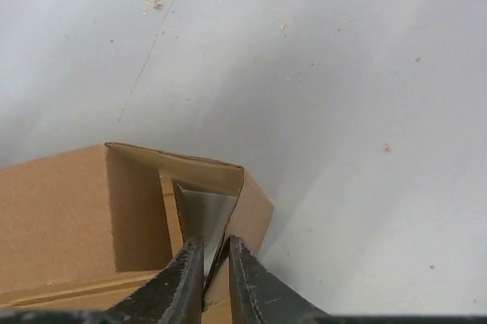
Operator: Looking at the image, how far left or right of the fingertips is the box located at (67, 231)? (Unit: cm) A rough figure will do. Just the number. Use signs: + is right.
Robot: -6
